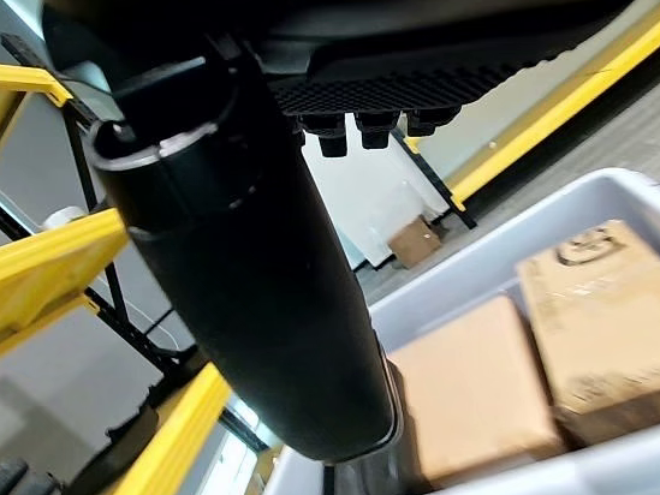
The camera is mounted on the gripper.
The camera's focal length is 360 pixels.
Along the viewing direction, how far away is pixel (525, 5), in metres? Pixel (525, 5) sits about 0.051 metres away.
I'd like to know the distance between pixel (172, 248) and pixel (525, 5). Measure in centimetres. Just about 6.6 centimetres.
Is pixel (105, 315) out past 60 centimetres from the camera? yes
